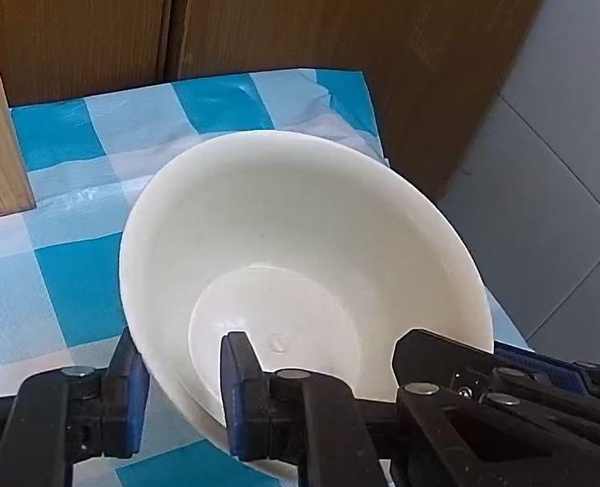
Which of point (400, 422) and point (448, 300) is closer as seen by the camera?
point (400, 422)

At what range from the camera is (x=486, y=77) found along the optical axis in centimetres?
55.0

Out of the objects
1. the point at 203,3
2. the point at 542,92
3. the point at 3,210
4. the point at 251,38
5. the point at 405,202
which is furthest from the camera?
the point at 542,92

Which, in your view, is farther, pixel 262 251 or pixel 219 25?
pixel 219 25

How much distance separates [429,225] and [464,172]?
51.3 centimetres

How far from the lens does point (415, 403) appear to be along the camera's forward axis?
0.319 feet

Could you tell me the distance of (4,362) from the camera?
0.713 feet

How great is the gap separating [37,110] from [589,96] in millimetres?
472

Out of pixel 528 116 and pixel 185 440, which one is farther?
pixel 528 116

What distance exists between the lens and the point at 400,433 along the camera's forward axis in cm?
9.7

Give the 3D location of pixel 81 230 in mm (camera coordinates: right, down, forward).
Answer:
(-104, -6, 273)

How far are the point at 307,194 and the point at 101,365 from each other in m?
0.11

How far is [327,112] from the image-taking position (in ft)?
1.30

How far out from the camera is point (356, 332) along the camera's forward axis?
19.1 cm

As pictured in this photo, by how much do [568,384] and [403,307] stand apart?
0.189ft

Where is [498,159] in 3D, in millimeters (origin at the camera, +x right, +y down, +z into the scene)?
(218, -87, 619)

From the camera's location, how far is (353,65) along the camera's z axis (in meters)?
0.44

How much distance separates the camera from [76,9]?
29.1 centimetres

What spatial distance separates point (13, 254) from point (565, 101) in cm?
50.0

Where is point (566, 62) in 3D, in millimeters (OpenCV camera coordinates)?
(263, -165, 513)

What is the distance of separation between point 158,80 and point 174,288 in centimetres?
23.5

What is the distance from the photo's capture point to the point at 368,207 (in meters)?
0.19

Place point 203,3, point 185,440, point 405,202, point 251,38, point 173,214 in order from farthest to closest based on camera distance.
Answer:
point 251,38, point 203,3, point 185,440, point 405,202, point 173,214
